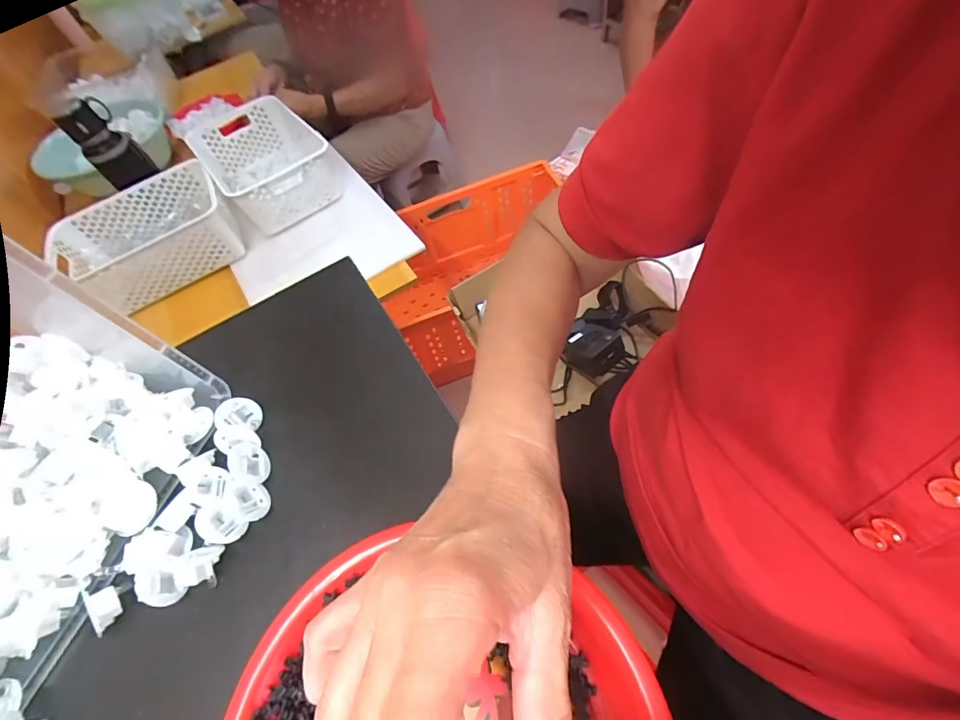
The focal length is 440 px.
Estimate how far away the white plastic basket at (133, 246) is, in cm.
84.4
